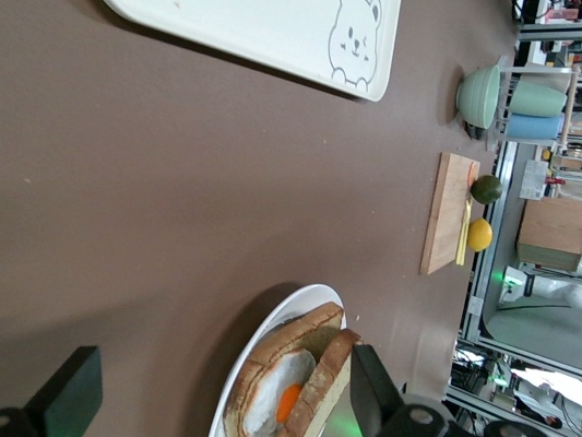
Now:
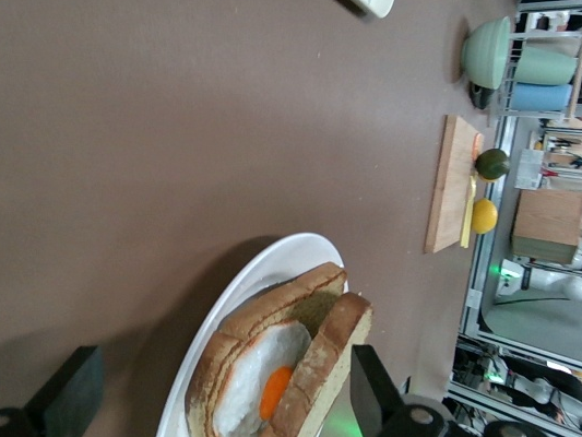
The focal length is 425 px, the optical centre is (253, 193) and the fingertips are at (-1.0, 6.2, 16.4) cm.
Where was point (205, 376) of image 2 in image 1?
[238, 391]
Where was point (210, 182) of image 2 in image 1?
[241, 253]
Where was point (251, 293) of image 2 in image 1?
[271, 328]
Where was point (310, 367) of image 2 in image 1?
[313, 387]
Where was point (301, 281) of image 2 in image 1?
[308, 318]
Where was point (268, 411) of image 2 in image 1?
[282, 417]
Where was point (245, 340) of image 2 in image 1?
[266, 365]
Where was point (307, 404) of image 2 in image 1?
[311, 414]
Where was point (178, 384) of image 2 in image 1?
[223, 399]
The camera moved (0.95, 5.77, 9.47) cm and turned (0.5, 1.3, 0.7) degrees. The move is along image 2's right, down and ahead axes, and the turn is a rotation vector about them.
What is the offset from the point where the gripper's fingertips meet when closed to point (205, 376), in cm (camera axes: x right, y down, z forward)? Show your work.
Same point in image 1: (238, 391)
Lens distortion: small
Without the rotation = (238, 391) rotated by (-0.5, -1.3, -0.7) degrees = (231, 396)
Parallax in x = 231 - 205 = 26 px
Pixels from centre = 231 - 253 = -22 px
Depth = (focal length * move right - pixels from centre * move ahead) / parallax = (425 * 0.95 - (-22) * 9.47) / 26 = (403.75 - (-208.34)) / 26 = 612.09 / 26 = 23.5 cm
Right of the camera = (x - centre x) * depth / focal length = (205 - 253) * 23.5 / 425 = -2.7 cm
Down from the camera = (y - centre y) * depth / focal length = (376 - 193) * 23.5 / 425 = 10.1 cm
Offset = (right, down, depth) - fingertips = (-2.7, 10.1, 23.5) - (-1.0, 6.2, 16.4) = (-1.7, 3.9, 7.1) cm
Would closing now pinch that exact spot? no
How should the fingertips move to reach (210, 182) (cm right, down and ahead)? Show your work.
Same point in image 1: (241, 253)
Lens distortion: small
Without the rotation = (241, 253) rotated by (-0.5, -1.3, -0.7) degrees = (232, 257)
Parallax in y = 257 - 182 = 75 px
Pixels from centre = 257 - 193 = 64 px
Depth = (focal length * move down - pixels from centre * move ahead) / parallax = (425 * 5.77 - 64 * 9.47) / 75 = (2452.25 - 606.08) / 75 = 1846.17 / 75 = 24.6 cm
Right of the camera = (x - centre x) * depth / focal length = (210 - 253) * 24.6 / 425 = -2.5 cm
Down from the camera = (y - centre y) * depth / focal length = (182 - 193) * 24.6 / 425 = -0.6 cm
Offset = (right, down, depth) - fingertips = (-2.5, -0.6, 24.6) - (-1.0, 6.2, 16.4) = (-1.5, -6.8, 8.2) cm
Would closing now pinch that exact spot? no
